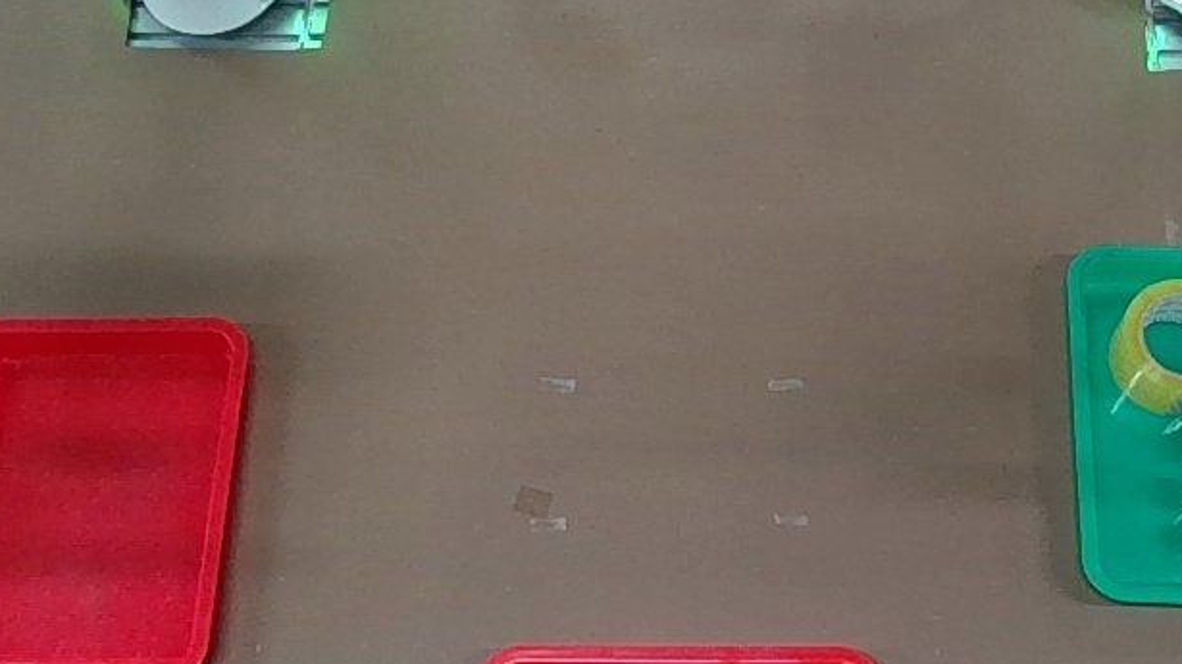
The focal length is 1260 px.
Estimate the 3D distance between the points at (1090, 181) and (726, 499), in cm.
47.8
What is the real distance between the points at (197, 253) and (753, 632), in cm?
64.1
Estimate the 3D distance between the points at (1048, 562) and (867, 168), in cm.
42.1
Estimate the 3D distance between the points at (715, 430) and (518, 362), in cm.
19.3
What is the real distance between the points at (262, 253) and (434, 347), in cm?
19.5
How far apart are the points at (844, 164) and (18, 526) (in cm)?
82.3
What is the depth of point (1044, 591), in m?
1.085
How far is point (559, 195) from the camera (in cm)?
121.3
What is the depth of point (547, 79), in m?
1.257
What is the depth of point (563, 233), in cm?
120.0
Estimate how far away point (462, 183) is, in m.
1.216
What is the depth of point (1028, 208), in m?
1.208
